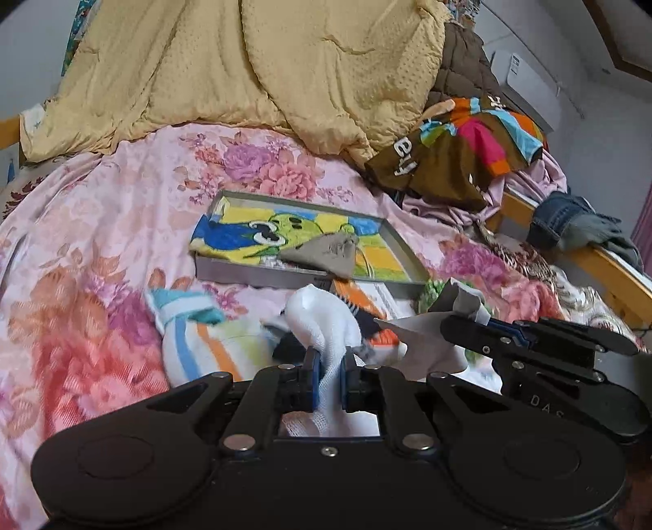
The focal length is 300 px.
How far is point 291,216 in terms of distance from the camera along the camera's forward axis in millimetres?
583

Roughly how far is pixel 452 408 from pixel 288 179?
2.158 ft

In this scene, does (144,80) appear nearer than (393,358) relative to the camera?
No

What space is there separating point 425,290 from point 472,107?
649mm

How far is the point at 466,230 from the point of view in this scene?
2.177 feet

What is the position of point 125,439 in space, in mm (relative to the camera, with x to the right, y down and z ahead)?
(-46, 35, 50)

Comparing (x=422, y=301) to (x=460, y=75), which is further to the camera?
(x=460, y=75)

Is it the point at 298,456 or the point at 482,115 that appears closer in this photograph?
the point at 298,456

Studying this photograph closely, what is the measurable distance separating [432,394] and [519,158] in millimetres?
780

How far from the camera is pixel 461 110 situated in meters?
0.711

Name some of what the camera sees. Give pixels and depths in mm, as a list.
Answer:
- floral bedsheet [102, 228]: 271 mm
- white air conditioner [525, 88]: 1239 mm

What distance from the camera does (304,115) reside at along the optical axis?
69.7 centimetres

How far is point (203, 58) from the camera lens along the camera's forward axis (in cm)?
61.8

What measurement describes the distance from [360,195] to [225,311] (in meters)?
0.516

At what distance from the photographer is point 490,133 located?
623 mm

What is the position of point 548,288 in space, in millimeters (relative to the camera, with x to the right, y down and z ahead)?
(373, 12, 424)

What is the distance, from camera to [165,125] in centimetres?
56.5

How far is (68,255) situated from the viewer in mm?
191
